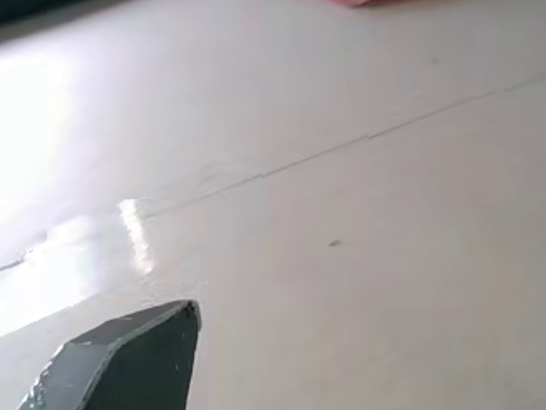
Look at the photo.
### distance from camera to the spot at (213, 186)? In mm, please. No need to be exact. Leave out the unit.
355

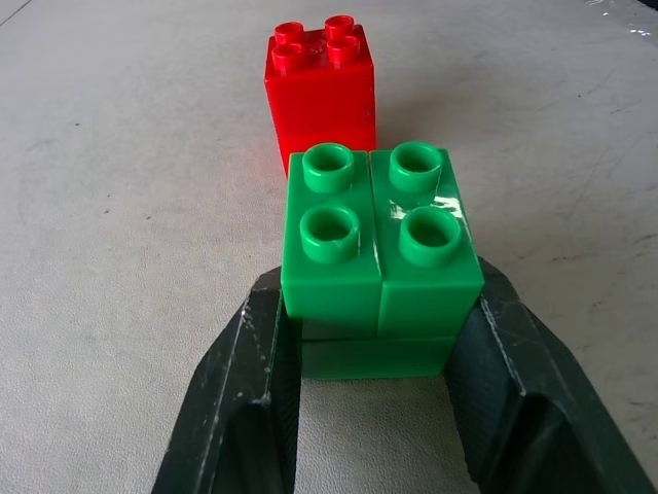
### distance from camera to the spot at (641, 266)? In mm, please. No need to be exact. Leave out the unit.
100

